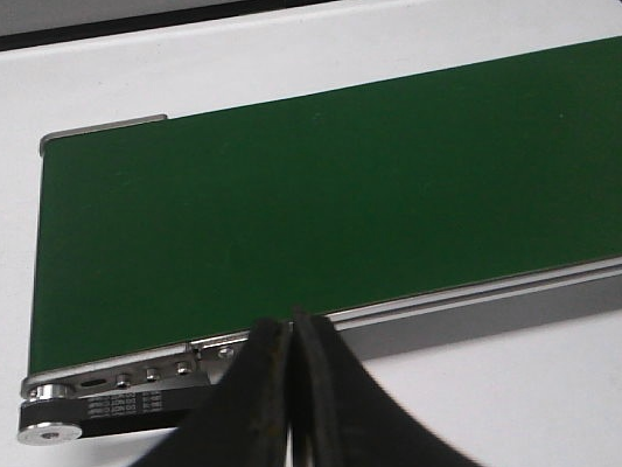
### Is it pixel (170, 249) or pixel (287, 42) that's farther from the camera?
A: pixel (287, 42)
B: pixel (170, 249)
A

### Is it pixel (251, 302) or pixel (46, 104) that's farther from the camera?
A: pixel (251, 302)
B: pixel (46, 104)
B

### Is it pixel (543, 366) or pixel (287, 283) that's farther from the camera?
A: pixel (287, 283)
B: pixel (543, 366)
B

### What's the z-distance of pixel (595, 405) from the camera?
A: 0.32 m
B: 0.16 m
A

### Work out how far pixel (251, 302) is from pixel (46, 104).
A: 0.10 m
B: 0.17 m
C: 0.30 m
C

